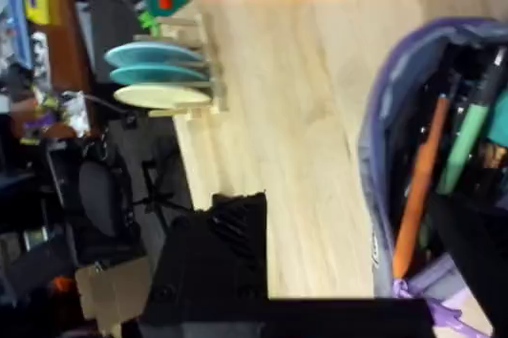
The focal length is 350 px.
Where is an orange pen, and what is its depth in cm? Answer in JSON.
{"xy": [428, 148], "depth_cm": 21.0}
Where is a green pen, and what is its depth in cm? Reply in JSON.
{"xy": [485, 95], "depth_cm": 20.5}
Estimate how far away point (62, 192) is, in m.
2.716
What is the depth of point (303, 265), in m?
0.412
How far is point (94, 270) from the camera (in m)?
2.834
